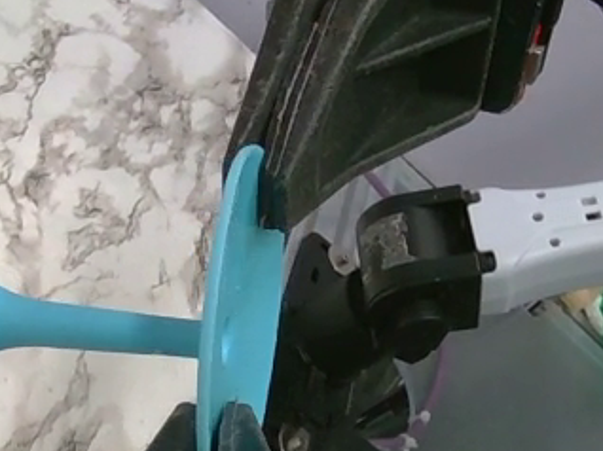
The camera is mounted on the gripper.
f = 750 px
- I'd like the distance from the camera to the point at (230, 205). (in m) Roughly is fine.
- It's 0.14 m away.
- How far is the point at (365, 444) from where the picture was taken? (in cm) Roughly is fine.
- Close to 52 cm.
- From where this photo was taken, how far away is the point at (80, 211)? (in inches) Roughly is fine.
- Somewhere near 18 in.
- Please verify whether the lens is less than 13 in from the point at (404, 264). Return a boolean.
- False
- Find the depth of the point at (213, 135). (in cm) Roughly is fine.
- Approximately 59 cm.
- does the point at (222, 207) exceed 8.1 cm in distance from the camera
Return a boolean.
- True
